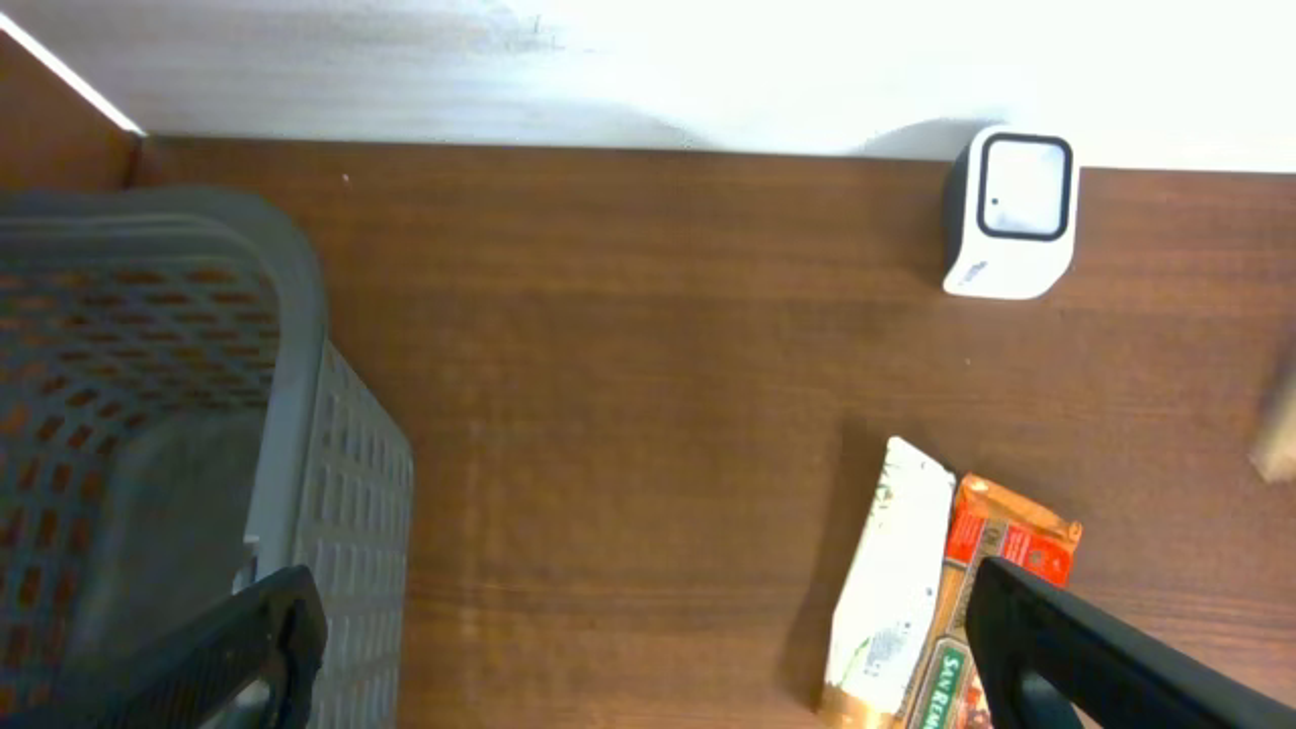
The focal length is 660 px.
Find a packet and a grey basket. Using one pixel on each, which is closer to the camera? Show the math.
Packet: at (883, 610), depth ~ 46.9 cm
Grey basket: at (209, 466), depth ~ 52.3 cm
Comparison: 46.9 < 52.3
Closer: packet
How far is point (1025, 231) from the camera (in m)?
0.53
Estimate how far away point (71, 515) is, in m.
0.47
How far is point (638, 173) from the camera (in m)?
0.63
